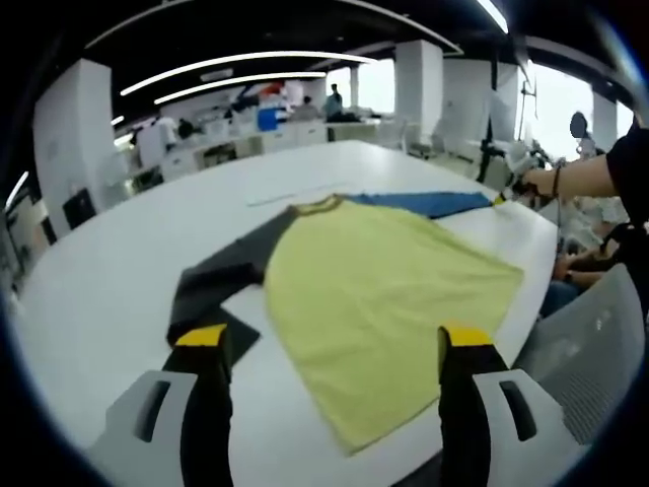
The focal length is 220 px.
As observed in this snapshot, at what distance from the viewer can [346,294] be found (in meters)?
0.267

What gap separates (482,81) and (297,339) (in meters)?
5.220

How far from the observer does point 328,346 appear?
208 millimetres

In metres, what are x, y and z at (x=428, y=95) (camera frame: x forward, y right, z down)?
(3.328, 1.936, -2.853)

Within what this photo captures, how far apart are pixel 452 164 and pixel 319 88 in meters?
4.693

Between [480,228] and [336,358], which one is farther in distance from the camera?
[480,228]

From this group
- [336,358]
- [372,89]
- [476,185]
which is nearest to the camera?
[336,358]

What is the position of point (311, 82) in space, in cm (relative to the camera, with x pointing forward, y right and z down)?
(538.9, -62.4, -478.5)

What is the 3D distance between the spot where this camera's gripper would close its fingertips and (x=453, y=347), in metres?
0.074

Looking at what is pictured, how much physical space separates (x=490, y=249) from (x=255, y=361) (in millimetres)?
419

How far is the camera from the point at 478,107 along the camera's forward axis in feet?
10.084

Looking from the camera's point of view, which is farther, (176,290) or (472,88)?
(472,88)

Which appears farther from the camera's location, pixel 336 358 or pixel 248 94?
pixel 248 94

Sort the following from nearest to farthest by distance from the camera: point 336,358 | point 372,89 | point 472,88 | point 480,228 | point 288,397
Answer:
point 288,397 < point 336,358 < point 480,228 < point 472,88 < point 372,89

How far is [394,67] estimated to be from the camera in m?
3.610

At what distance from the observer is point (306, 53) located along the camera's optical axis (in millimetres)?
3857

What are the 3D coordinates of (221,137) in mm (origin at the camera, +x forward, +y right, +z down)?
(1907, -1179, -1072)

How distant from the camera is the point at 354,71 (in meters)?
4.831

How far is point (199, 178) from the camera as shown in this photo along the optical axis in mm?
772

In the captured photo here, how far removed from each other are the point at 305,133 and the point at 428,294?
96.51 inches

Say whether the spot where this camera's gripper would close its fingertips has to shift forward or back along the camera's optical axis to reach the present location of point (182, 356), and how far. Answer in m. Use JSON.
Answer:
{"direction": "back", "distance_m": 0.056}

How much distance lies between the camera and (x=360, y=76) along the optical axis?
15.941 ft

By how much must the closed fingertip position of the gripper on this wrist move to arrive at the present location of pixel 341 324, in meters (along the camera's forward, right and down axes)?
(0.107, 0.013, 0.047)

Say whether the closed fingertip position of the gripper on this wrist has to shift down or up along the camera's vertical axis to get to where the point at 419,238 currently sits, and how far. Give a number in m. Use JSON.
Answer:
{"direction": "up", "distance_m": 0.049}

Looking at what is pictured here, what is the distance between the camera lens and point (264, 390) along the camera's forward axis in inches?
6.50

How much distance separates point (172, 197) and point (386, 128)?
2.474 meters

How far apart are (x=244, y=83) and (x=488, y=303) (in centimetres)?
706.2
